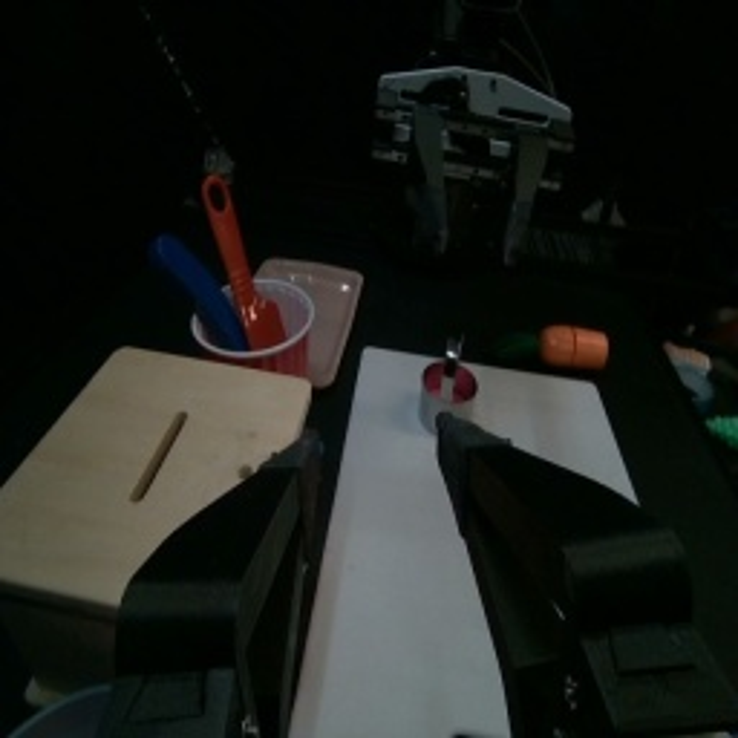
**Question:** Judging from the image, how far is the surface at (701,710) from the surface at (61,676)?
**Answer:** roughly 12.2 inches

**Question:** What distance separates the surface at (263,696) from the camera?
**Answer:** Looks like 3.9 inches.

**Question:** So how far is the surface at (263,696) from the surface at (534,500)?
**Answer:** Close to 2.6 inches.

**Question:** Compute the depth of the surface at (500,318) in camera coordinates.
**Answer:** Close to 22.4 inches.

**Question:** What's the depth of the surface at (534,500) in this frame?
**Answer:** I'd estimate 3.5 inches.

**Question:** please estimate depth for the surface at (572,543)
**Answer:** Roughly 3.0 inches from the viewpoint.

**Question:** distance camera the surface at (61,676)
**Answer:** 10.0 inches from the camera.

